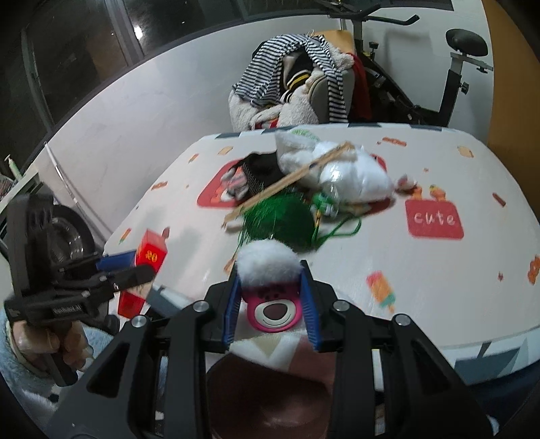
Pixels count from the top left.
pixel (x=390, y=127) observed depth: 448 mm
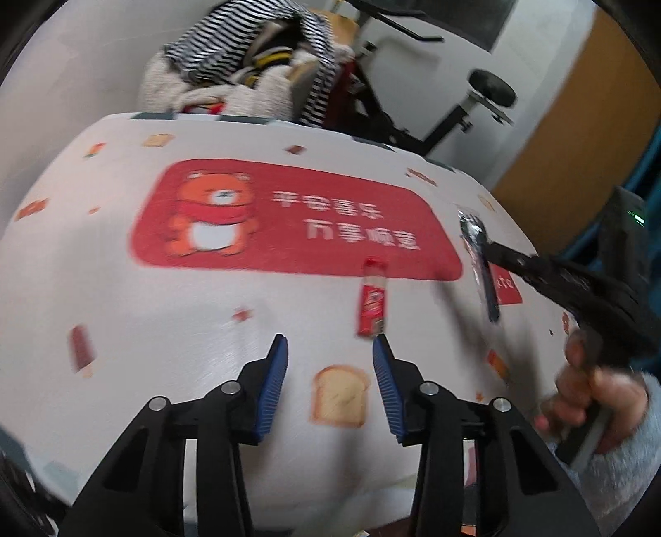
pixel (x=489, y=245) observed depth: 189 mm
